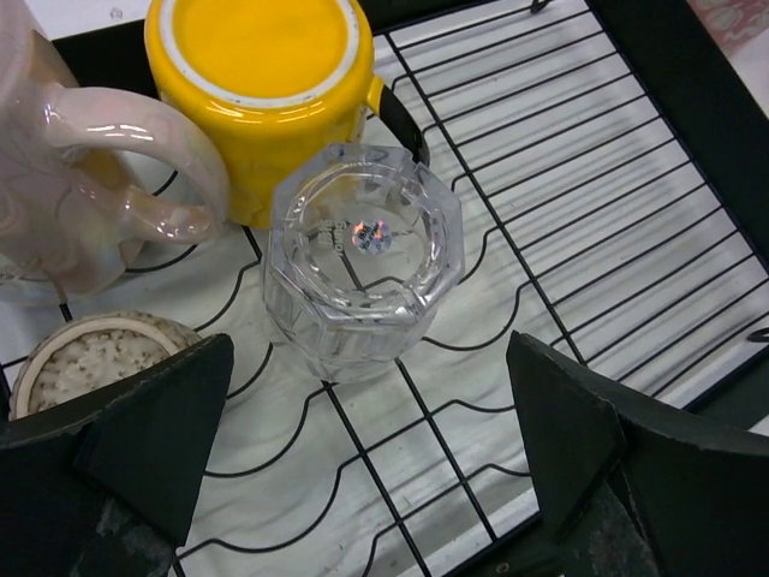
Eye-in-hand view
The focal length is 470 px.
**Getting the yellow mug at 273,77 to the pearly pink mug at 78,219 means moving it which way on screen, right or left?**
left

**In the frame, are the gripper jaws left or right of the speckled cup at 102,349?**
right

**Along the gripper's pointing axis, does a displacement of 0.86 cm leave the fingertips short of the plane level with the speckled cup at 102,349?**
yes

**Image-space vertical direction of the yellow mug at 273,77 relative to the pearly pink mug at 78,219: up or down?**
up

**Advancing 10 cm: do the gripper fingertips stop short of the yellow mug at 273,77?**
no

